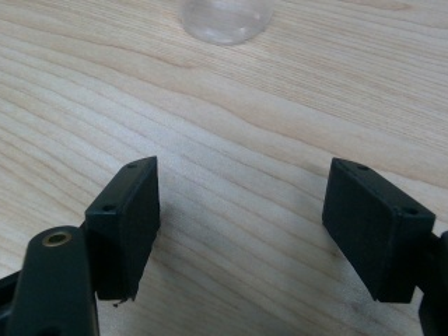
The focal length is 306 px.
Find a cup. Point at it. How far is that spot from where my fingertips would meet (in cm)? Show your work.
Where the fingertips would meet: pixel (236, 185), depth ≈ 11.2 cm
Cup: pixel (224, 17), depth ≈ 16.1 cm
Ahead = object depth − fingertip depth = 16.1 − 11.2 = 4.9 cm
Right of the fingertips ≈ -0.2 cm
Down from the fingertips ≈ -8.6 cm
Total distance = √(ahead² + right² + down²) = √(4.9² + (-0.2)² + (-8.6)²) = 9.9 cm
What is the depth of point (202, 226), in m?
0.107
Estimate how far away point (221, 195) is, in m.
0.113
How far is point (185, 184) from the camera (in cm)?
11.5
